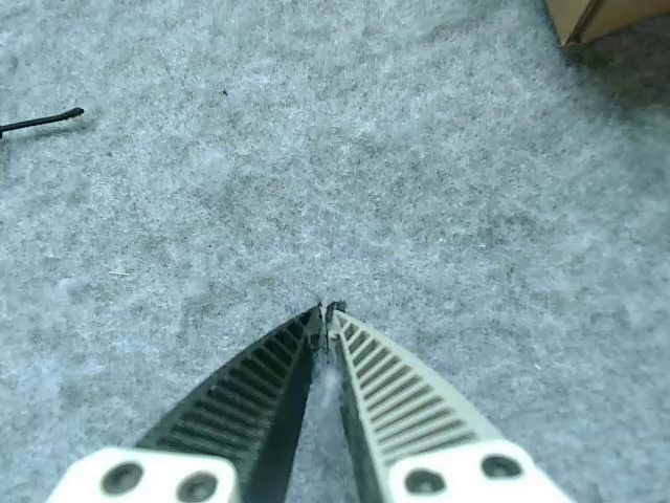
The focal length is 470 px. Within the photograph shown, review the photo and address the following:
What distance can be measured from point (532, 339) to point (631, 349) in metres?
0.024

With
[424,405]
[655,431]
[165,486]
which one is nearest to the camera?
[165,486]

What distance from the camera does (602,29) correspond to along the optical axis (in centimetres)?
12.4

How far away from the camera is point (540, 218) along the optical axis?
0.128m

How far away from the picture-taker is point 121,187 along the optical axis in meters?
0.152

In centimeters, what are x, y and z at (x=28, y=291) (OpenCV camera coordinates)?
(-10.0, 1.4, 15.6)

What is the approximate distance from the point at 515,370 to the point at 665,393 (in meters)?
0.037

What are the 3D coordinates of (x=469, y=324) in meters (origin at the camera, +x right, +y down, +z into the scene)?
(0.037, 0.020, 0.130)

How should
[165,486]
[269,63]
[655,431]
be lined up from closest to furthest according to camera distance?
1. [165,486]
2. [655,431]
3. [269,63]

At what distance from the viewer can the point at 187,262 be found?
14.6cm

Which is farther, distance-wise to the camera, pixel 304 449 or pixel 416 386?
pixel 304 449

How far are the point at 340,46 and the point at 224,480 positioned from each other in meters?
0.119

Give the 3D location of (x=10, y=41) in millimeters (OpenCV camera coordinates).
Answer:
(-112, -73, 163)

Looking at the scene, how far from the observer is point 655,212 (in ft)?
0.403

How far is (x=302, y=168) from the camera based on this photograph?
0.141 meters

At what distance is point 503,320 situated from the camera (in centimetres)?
12.9

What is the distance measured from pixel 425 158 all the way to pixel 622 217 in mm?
53

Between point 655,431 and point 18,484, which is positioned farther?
point 18,484

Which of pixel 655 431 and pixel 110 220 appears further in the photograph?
pixel 110 220

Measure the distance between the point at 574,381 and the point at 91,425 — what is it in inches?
5.61

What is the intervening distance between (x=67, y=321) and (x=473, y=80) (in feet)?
0.475

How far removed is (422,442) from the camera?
0.267 ft

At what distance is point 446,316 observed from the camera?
0.431ft
